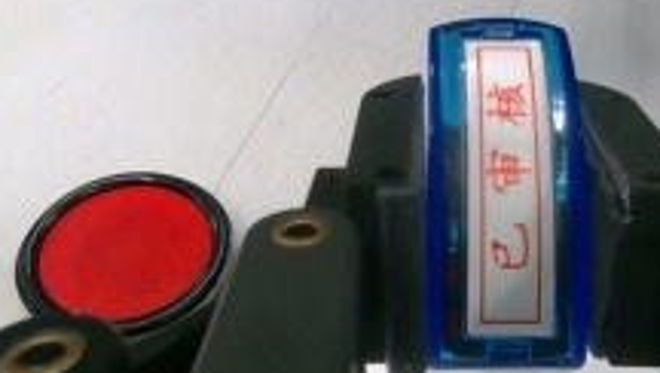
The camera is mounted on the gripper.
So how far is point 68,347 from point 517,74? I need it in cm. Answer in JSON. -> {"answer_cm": 7.0}
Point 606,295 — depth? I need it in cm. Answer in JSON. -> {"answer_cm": 8.6}
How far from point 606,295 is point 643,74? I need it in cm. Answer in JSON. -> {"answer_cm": 28.1}
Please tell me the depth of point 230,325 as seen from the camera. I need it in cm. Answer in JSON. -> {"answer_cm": 6.7}
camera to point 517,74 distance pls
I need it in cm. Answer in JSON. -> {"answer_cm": 10.0}
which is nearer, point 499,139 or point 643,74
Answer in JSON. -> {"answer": "point 499,139"}
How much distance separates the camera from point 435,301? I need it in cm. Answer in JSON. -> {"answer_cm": 9.4}
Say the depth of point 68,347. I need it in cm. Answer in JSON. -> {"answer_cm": 6.8}
